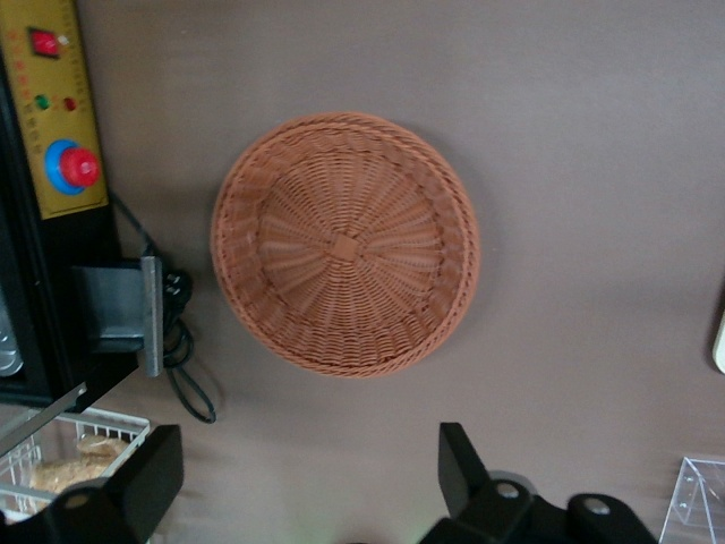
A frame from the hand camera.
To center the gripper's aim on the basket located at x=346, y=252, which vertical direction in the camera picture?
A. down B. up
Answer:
B. up
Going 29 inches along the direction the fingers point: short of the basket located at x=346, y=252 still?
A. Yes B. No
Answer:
B. No
